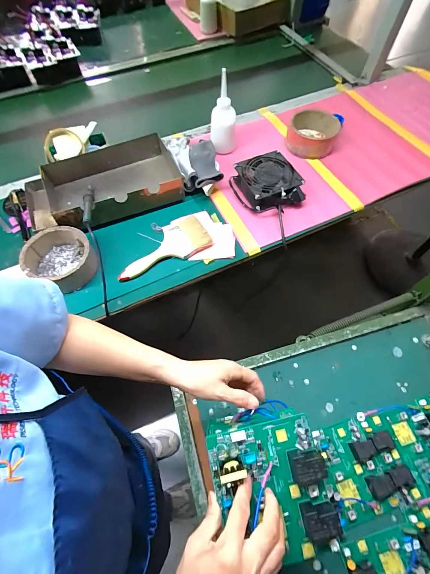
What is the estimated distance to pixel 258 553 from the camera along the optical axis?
9.33 inches

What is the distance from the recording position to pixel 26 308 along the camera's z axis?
0.284m

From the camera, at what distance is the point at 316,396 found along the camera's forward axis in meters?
0.505

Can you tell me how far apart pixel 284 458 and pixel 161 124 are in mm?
920

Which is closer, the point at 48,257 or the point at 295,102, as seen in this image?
the point at 48,257

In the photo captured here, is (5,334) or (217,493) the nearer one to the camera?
(5,334)

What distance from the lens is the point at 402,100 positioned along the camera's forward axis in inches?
32.29

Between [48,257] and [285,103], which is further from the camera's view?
[285,103]

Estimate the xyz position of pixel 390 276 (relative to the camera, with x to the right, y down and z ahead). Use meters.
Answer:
(0.926, -0.054, 1.474)

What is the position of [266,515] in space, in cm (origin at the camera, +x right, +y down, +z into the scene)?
(4.8, 21.1, 25.9)

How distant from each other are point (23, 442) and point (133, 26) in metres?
1.349

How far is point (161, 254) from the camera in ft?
1.861

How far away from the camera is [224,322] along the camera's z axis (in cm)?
116.0

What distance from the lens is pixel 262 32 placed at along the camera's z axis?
0.971 meters

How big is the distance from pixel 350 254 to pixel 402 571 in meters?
1.398

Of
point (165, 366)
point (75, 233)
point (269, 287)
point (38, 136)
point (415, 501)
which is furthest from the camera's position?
point (269, 287)

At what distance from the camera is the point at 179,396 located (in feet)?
1.622

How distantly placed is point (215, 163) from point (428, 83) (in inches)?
28.16

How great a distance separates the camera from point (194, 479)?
432 millimetres

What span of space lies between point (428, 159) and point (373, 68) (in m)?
0.366

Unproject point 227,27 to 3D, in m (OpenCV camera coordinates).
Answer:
(0.047, -0.948, 1.024)

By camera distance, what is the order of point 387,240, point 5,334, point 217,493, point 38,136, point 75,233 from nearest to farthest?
point 5,334, point 217,493, point 75,233, point 38,136, point 387,240

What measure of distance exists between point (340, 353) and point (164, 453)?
0.778 meters
